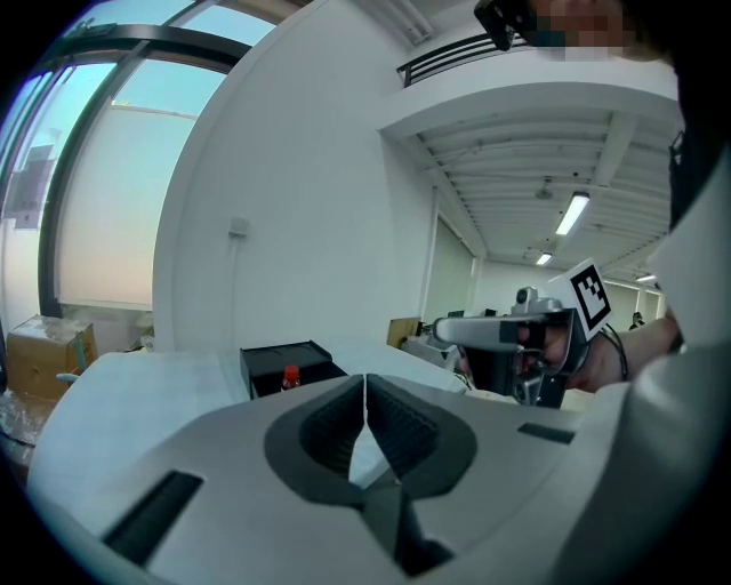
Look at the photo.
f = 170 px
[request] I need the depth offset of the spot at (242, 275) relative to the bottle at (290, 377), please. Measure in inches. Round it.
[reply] The depth of the spot at (242, 275) minus the depth of the bottle at (290, 377) comes out to 15 in.
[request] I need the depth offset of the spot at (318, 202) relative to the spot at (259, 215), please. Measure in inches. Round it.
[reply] The extra depth of the spot at (318, 202) over the spot at (259, 215) is 8 in.
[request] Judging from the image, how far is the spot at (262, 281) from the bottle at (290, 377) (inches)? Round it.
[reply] The distance separating the spot at (262, 281) and the bottle at (290, 377) is roughly 25 in.
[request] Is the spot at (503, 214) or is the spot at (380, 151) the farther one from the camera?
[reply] Given the spot at (503, 214) and the spot at (380, 151), the farther one from the lens is the spot at (503, 214).
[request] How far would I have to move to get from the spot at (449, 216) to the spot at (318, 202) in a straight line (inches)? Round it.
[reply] The spot at (449, 216) and the spot at (318, 202) sit about 92 in from each other.
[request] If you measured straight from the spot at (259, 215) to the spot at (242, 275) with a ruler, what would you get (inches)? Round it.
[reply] The direct distance between the spot at (259, 215) and the spot at (242, 275) works out to 12 in.
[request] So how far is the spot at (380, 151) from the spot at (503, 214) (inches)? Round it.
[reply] The spot at (380, 151) and the spot at (503, 214) are 97 in apart.
